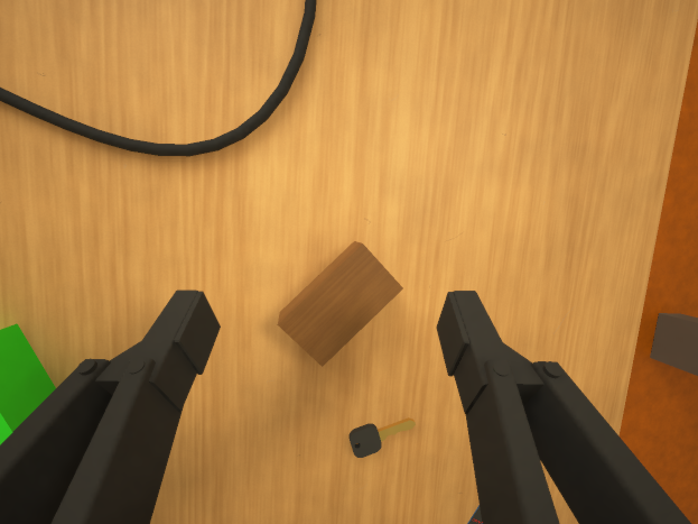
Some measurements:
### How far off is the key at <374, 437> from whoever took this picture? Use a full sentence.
The key at <374, 437> has a depth from the camera of 0.202 metres.

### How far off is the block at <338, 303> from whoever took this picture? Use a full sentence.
The block at <338, 303> has a depth from the camera of 0.164 metres.

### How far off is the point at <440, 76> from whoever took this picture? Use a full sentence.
The point at <440, 76> has a depth from the camera of 0.182 metres.

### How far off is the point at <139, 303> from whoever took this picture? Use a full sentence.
The point at <139, 303> has a depth from the camera of 0.169 metres.

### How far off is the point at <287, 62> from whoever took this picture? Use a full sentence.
The point at <287, 62> has a depth from the camera of 0.166 metres.

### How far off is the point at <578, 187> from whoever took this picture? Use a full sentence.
The point at <578, 187> has a depth from the camera of 0.209 metres.

